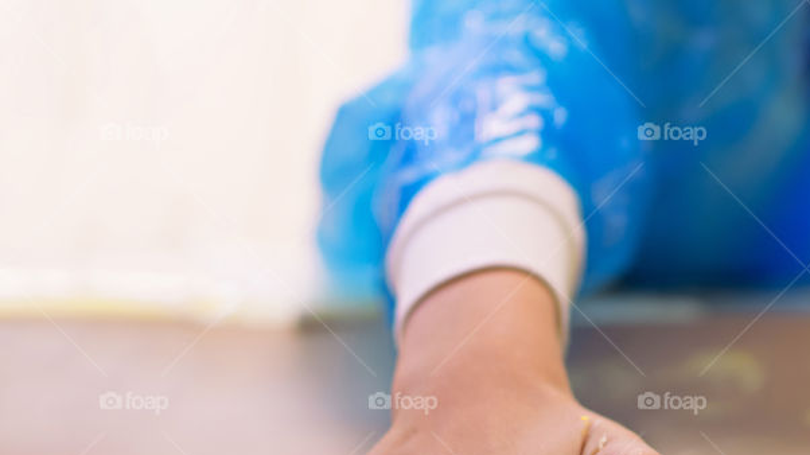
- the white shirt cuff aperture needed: 2.4 inches
